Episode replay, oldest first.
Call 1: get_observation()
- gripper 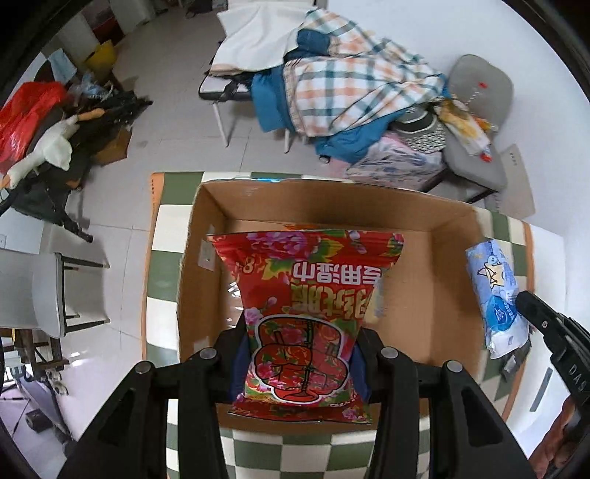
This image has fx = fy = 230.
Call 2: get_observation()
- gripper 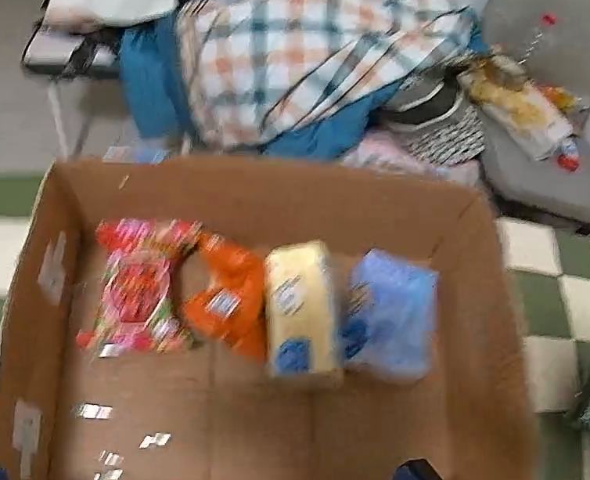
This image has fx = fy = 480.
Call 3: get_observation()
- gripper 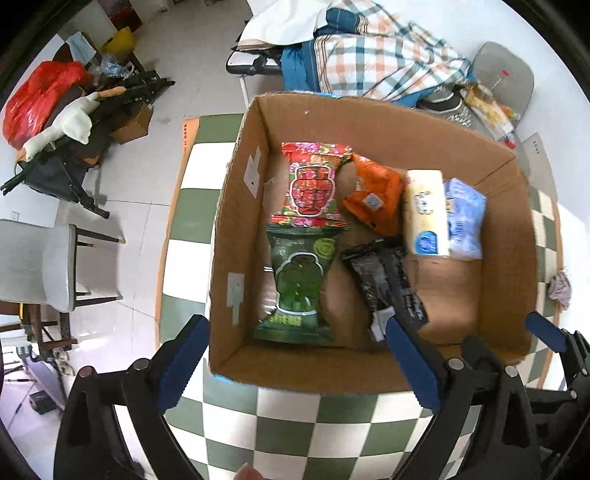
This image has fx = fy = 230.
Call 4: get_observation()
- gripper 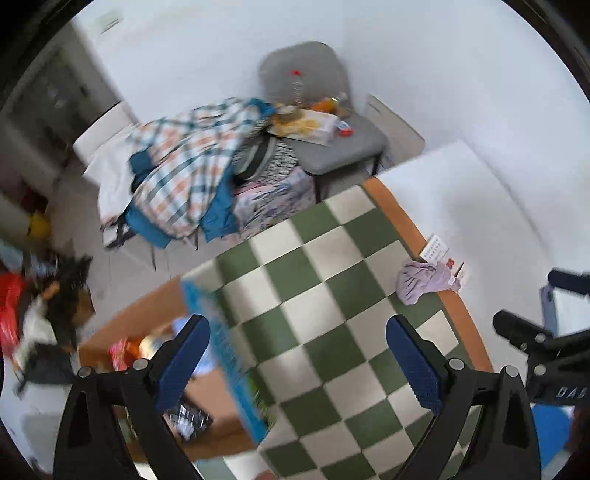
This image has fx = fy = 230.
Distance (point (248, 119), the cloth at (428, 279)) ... 81.2 centimeters
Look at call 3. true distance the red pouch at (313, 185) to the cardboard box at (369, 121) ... 9.4 centimeters
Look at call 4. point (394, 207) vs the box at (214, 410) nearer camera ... The box at (214, 410)
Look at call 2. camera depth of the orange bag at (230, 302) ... 34.7 centimeters
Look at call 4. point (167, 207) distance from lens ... 78.0 centimeters
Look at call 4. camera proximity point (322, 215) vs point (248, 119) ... Point (322, 215)
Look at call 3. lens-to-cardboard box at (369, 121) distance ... 20.3 centimeters
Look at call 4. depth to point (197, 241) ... 127.7 centimeters
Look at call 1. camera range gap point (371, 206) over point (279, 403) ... 17.2 centimeters
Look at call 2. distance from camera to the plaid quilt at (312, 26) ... 87.7 centimeters
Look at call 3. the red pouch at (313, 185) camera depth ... 24.1 centimeters
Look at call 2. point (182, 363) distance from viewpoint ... 35.8 centimeters
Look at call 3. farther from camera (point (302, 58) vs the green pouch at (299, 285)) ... Point (302, 58)
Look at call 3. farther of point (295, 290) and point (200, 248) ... Point (200, 248)
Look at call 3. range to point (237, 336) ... 21.2 centimeters
